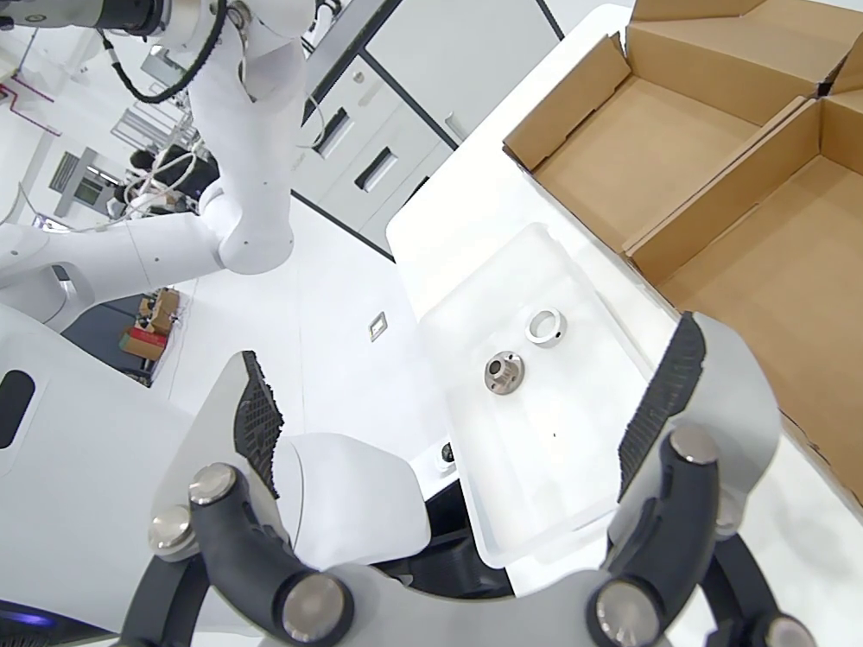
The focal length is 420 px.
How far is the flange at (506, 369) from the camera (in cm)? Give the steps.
True span ~ 5.5 cm
Opposite edges: (488, 389), (519, 357)
Span in pixels = sqrt((519 - 488)**2 + (389 - 357)**2) = 45 px
Distance from the camera = focal length * true span / span in pixels = 420 * 5.5 / 45 = 51.3 cm
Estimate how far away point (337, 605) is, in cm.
5.6
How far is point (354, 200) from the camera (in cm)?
112.4
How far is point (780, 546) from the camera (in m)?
0.287
